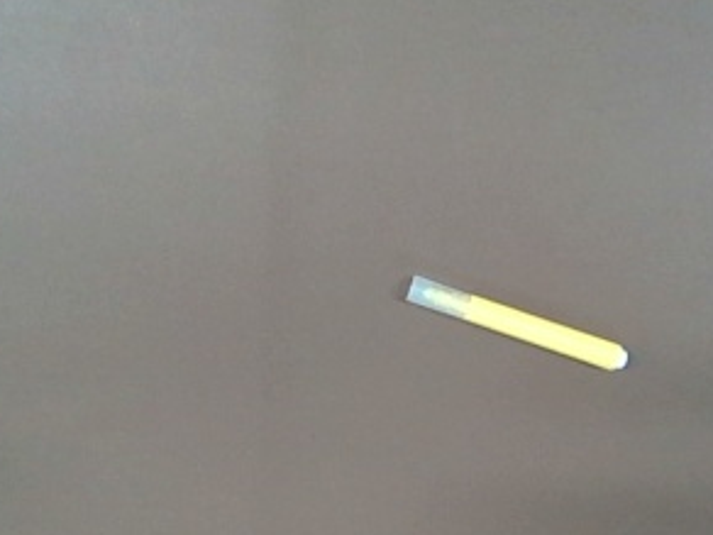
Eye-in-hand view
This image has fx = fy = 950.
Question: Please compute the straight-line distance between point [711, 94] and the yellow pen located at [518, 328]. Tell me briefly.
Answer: Around 0.167 meters, point to point.

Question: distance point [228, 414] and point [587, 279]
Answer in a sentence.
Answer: I get 0.225 meters.

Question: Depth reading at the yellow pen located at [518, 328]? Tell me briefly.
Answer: Roughly 0.543 meters from the viewpoint.

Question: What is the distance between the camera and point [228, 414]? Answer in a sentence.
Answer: The depth is 0.562 meters.

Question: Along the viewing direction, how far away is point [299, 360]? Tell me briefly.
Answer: Looks like 0.556 meters.

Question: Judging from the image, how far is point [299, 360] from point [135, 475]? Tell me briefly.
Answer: ~0.125 meters

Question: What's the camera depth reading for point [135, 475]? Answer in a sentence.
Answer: It's 0.569 meters away.

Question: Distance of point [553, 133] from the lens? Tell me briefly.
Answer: Looks like 0.535 meters.

